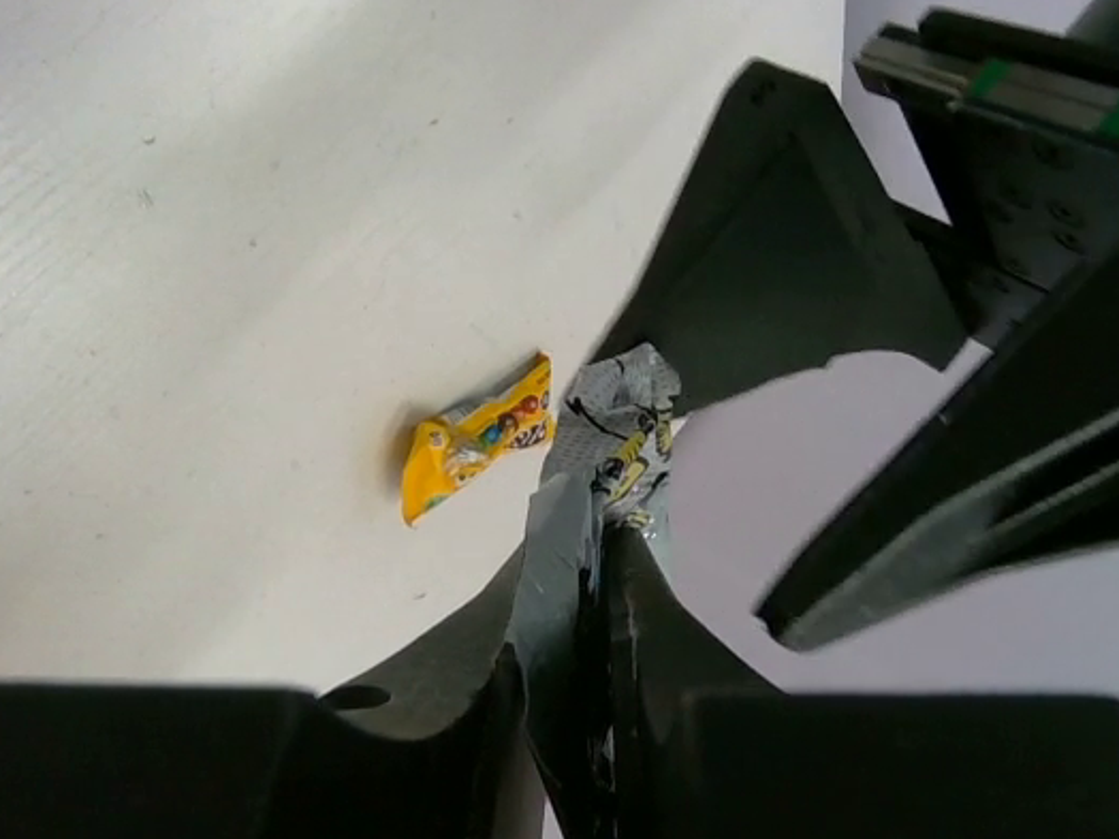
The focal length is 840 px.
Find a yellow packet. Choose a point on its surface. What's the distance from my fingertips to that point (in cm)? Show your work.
Where the fingertips would meet: at (586, 543), depth ≈ 14.9 cm
Yellow packet: at (458, 442), depth ≈ 45.0 cm
Ahead = object depth - fingertip depth = 45.0 - 14.9 = 30.1 cm
Right of the fingertips ≈ -8.2 cm
Down from the fingertips ≈ -2.0 cm
Distance = √(ahead² + right² + down²) = √(30.1² + (-8.2)² + (-2.0)²) = 31.3 cm
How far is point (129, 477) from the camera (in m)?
0.329
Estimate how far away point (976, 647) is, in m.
0.648
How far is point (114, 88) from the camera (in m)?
0.253
